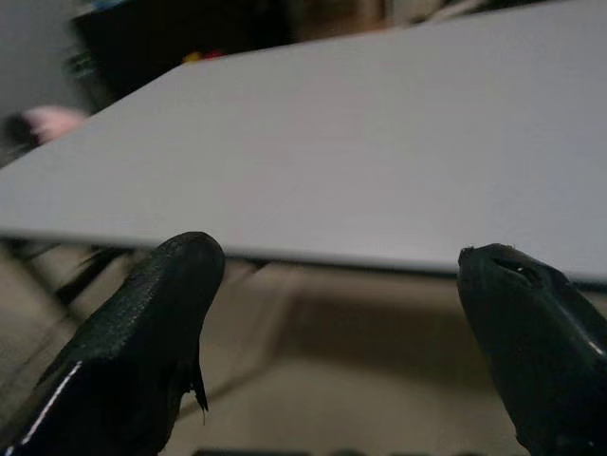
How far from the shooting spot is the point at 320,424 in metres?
0.801

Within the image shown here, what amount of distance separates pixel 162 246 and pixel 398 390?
2.715ft

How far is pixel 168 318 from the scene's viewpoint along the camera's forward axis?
0.070 m

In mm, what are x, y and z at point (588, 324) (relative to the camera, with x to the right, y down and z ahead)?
(46, 16, 63)

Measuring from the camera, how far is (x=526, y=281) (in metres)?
0.074

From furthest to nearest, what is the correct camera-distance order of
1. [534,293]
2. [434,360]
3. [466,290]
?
[434,360] → [466,290] → [534,293]

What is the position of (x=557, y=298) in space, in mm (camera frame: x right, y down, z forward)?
(44, 12, 68)

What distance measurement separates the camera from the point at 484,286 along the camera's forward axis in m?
0.088

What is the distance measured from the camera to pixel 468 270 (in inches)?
3.78

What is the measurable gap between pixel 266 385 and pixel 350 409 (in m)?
0.207

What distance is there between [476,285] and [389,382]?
0.812 metres

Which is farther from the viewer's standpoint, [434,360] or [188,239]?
[434,360]

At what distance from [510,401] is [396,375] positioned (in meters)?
0.822

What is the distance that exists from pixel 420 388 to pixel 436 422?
2.85 inches

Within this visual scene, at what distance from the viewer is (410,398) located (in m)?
0.791

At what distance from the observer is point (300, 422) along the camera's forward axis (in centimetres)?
81.2

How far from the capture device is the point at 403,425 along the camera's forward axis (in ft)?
2.486

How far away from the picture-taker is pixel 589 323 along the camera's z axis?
6.3 cm

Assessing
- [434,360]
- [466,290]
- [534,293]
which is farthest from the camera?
[434,360]

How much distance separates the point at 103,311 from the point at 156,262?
15 millimetres

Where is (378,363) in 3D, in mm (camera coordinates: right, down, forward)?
(161, 303, 864)

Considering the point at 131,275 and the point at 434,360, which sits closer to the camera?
the point at 131,275
